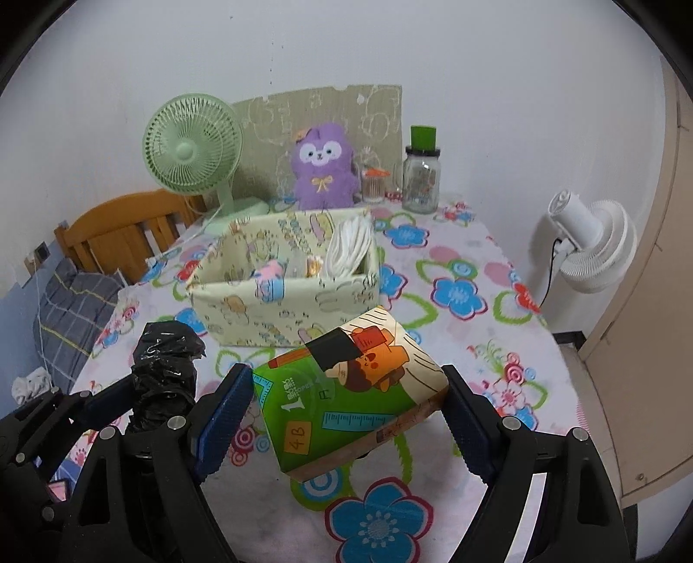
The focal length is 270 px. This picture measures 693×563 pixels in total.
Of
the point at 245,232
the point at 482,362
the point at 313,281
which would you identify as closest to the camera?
the point at 313,281

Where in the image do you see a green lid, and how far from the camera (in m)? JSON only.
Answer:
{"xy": [424, 138], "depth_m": 0.437}

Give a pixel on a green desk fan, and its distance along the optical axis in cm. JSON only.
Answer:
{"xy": [195, 147], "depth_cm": 37.3}

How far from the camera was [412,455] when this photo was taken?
0.650ft

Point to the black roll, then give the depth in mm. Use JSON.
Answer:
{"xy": [167, 373], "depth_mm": 113}

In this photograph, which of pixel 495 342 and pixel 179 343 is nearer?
pixel 179 343

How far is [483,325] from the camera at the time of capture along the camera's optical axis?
0.986 ft

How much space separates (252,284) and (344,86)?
0.535 m

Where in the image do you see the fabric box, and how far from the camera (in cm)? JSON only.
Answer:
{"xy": [282, 295], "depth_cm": 23.4}

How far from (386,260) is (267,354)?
23.1cm

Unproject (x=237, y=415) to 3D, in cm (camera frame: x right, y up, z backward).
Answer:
(-4.2, -4.6, -9.2)

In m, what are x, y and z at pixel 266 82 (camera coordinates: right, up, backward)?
(-0.186, 0.508, -0.462)

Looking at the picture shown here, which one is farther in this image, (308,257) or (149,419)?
(308,257)

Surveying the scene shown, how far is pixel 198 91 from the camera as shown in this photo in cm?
45.2

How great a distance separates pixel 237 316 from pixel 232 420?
18.3cm

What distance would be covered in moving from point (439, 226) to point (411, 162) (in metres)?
0.143

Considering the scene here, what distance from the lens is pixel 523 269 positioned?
766 millimetres

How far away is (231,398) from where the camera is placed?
3.45 inches

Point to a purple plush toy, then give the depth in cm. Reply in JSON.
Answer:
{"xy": [323, 169], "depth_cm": 50.9}

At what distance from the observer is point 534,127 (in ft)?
1.514

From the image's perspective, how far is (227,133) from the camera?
1.260 ft

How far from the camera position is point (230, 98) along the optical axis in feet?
1.579

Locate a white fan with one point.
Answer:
(594, 243)
